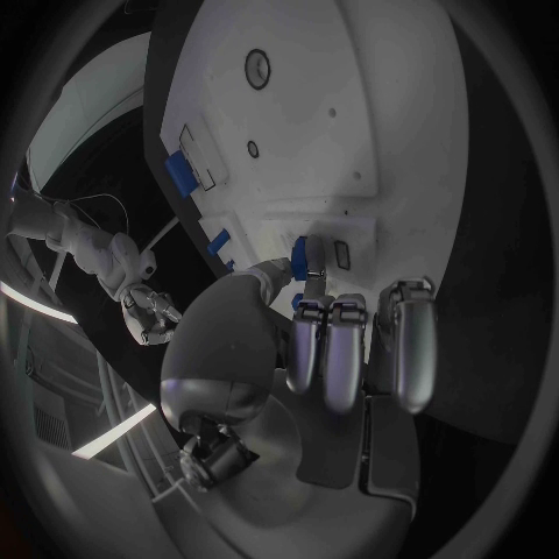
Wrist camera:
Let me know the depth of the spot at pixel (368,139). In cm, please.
5.9 cm.
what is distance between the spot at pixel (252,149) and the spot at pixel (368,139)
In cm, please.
9.0 cm.
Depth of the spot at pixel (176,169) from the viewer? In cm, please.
19.1 cm.
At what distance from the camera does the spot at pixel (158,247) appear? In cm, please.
120.6 cm.
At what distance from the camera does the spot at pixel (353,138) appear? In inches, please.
2.5 in.
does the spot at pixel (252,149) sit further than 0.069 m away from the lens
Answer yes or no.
Yes.
